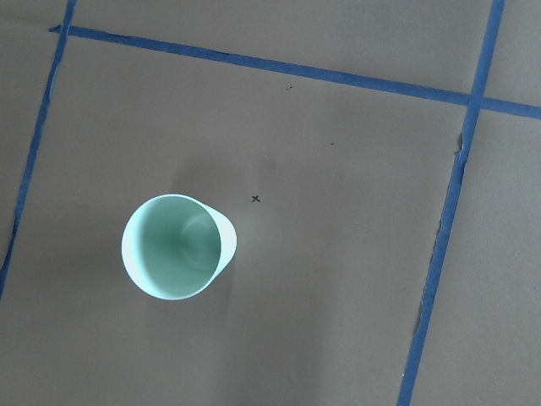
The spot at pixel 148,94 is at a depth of 38 centimeters.
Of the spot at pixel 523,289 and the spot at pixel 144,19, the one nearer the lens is the spot at pixel 523,289.
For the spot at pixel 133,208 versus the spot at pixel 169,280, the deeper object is the spot at pixel 133,208.
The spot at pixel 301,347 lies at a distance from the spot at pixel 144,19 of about 35 centimeters.
